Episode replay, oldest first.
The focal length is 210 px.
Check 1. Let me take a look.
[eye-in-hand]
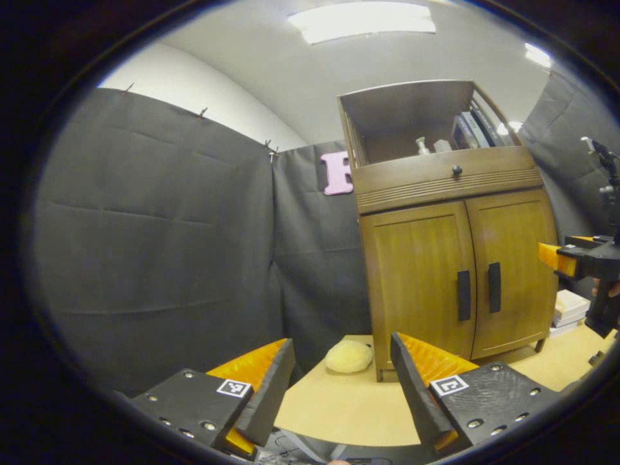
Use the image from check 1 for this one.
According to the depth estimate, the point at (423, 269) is 42.0 centimetres from the camera.
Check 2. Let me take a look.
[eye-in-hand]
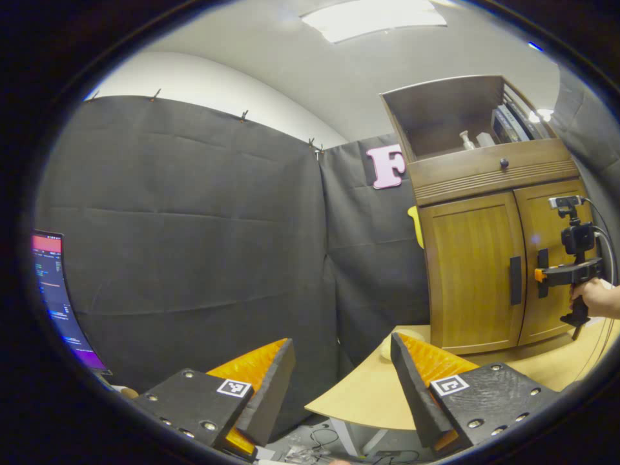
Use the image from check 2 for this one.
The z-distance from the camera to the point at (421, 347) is 10.1 centimetres.
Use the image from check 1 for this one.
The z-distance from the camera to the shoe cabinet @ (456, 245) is 39.1 centimetres.
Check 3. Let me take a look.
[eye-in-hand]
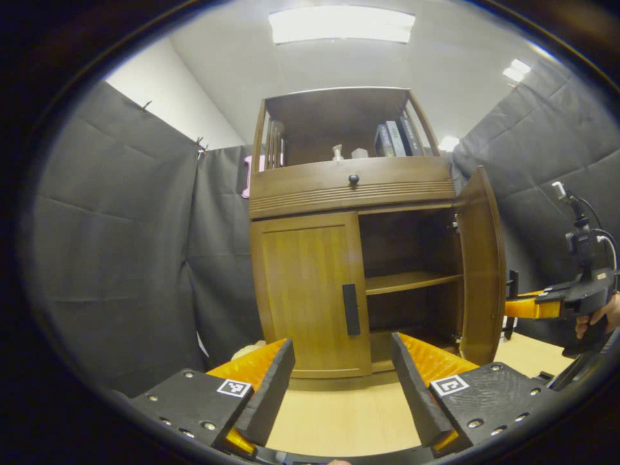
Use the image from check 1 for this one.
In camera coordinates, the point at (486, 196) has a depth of 36.5 centimetres.
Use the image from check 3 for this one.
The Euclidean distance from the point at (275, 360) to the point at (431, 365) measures 9.4 centimetres.
